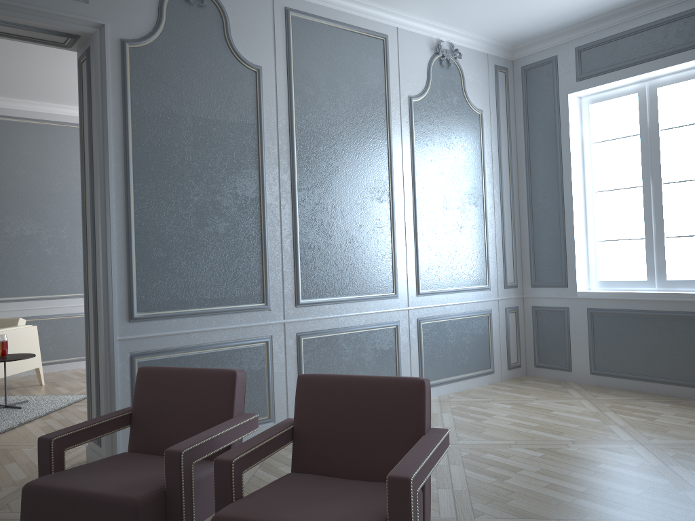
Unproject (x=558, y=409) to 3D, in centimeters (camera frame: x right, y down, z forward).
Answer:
(137, 103, 389)

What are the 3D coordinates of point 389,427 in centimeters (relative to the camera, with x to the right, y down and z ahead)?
(13, 55, 187)

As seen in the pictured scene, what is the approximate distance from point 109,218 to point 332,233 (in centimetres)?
138

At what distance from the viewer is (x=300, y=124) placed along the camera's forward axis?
3.73m

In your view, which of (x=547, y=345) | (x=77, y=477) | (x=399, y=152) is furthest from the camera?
(x=547, y=345)

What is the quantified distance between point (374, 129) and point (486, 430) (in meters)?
2.06

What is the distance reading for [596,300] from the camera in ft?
14.9

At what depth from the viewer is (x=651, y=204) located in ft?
14.4

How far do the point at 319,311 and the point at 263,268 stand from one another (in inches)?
18.9

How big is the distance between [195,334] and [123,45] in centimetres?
155

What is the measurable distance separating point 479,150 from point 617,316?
1623mm

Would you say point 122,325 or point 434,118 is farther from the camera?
point 434,118

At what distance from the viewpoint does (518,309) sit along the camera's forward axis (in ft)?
16.4

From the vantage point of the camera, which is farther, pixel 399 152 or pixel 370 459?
pixel 399 152

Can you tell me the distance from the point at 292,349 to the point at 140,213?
1203mm

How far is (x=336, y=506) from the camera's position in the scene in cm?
159

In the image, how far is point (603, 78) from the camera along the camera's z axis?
4477 mm

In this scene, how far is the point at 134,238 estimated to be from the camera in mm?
3064

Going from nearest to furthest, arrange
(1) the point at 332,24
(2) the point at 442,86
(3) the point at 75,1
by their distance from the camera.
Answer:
(3) the point at 75,1 < (1) the point at 332,24 < (2) the point at 442,86

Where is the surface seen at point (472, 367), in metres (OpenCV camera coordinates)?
(0.96, 0.90, 4.63)

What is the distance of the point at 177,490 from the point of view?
176 centimetres

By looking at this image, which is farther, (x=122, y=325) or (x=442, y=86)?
(x=442, y=86)

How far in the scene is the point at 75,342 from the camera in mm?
6276
